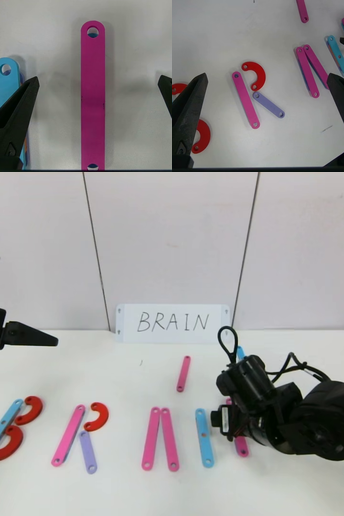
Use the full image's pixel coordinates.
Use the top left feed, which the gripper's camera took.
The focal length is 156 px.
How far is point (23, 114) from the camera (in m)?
0.097
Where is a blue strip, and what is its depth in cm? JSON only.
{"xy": [5, 81], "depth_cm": 12.5}
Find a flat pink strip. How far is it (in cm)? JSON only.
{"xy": [92, 96], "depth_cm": 12.4}
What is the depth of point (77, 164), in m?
0.137
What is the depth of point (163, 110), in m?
0.133
